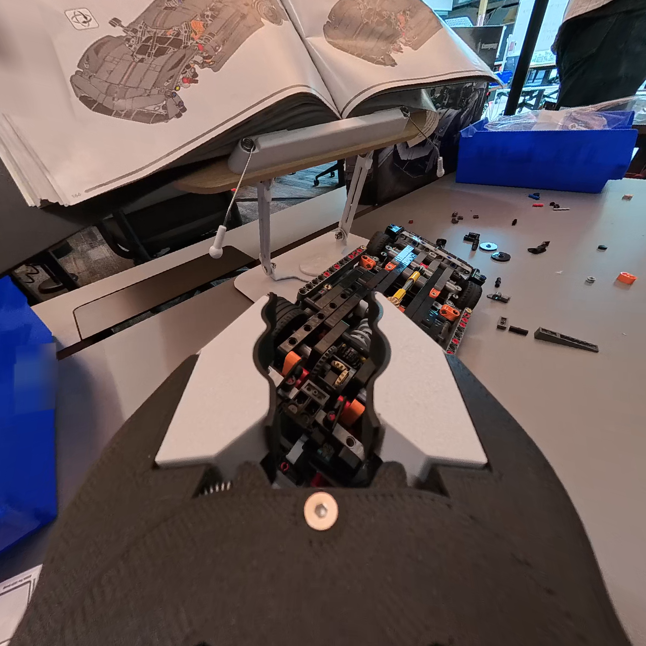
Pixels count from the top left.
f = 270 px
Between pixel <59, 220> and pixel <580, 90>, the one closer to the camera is pixel <59, 220>.
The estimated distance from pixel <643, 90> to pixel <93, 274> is one hundred thirty-six inches.
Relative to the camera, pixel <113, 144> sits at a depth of seven inches.
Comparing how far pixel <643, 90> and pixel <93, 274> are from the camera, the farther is pixel <93, 274>.
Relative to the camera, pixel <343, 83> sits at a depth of ten inches.
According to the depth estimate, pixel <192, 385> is three inches from the camera.
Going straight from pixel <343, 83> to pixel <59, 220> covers eleven inches.
